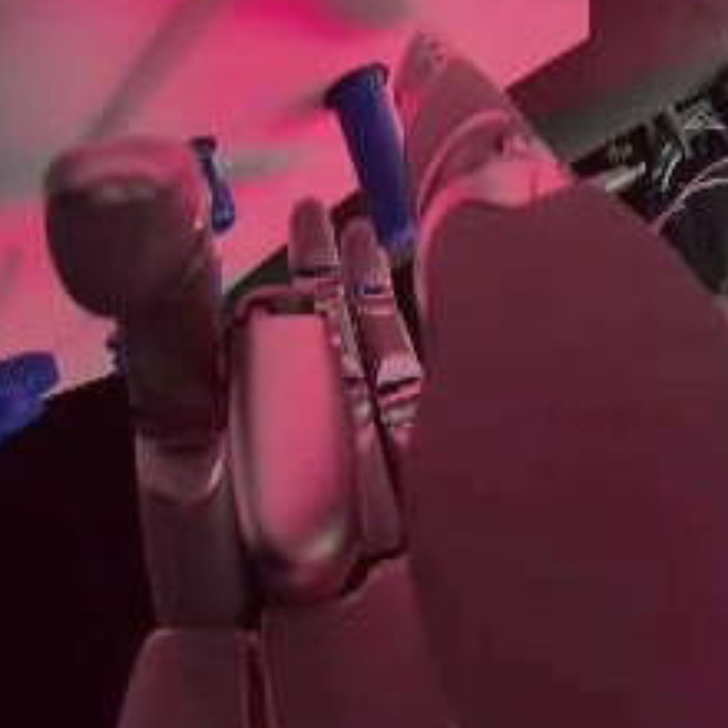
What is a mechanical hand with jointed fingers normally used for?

It is used for grasping and handling objects.

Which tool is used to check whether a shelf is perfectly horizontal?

A spirit level

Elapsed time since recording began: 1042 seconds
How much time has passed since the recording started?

1042 seconds

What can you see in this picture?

A jointed robot hand, several blue pegs, a pale surface lit pink and some wires at the right.

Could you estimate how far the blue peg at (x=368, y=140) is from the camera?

124 mm.

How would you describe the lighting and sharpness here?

The scene has a strong pink tint, and the image is rather soft and blurry.

